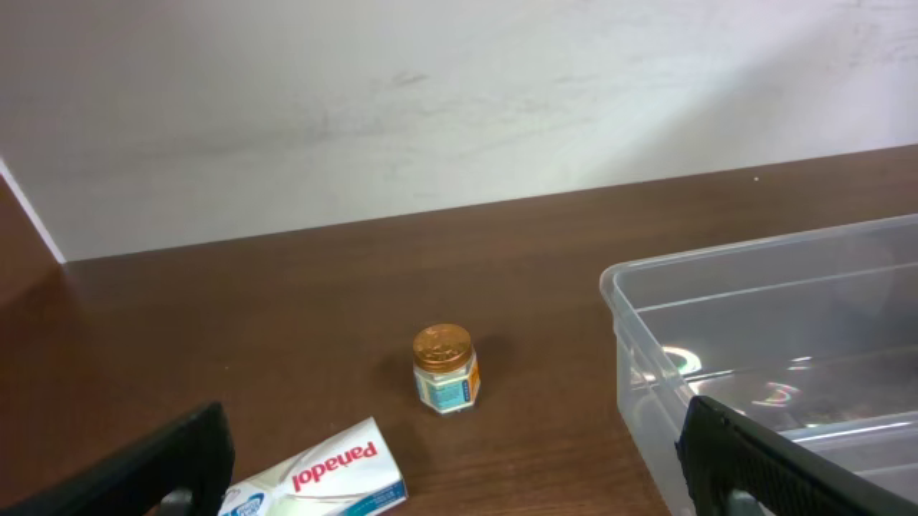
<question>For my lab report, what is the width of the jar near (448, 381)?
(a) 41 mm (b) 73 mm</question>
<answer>(a)</answer>
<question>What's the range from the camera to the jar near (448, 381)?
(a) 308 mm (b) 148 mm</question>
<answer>(a)</answer>
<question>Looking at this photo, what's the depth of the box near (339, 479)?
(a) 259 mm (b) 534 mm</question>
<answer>(a)</answer>
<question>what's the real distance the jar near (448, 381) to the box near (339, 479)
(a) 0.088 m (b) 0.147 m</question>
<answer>(a)</answer>
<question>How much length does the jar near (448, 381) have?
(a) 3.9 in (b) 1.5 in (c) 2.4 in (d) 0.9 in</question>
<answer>(c)</answer>
